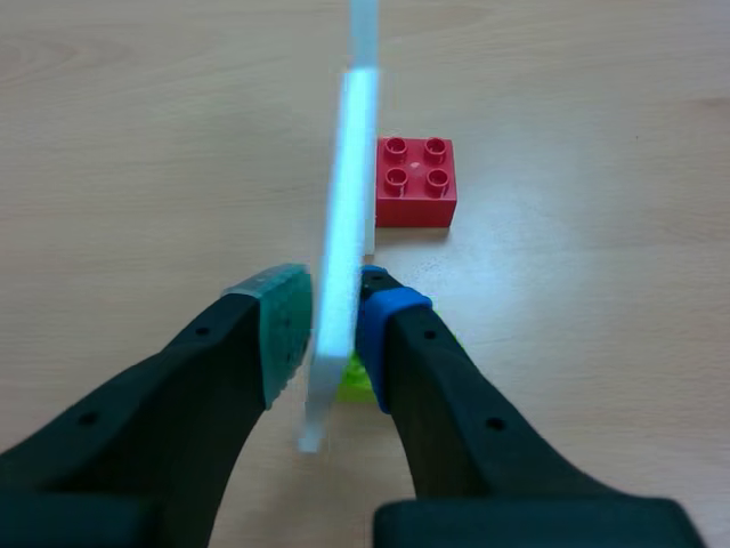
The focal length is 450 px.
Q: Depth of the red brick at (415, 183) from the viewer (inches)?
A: The red brick at (415, 183) sits about 7.1 in away.
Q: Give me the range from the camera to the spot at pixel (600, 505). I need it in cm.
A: The spot at pixel (600, 505) sits about 4.6 cm away.
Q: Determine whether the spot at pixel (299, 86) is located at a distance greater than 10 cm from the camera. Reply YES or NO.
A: YES.
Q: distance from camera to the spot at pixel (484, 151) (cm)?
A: It's about 21.2 cm away.
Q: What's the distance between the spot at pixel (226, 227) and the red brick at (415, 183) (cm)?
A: The distance is about 8.8 cm.
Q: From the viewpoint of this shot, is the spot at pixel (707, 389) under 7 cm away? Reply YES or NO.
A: NO.
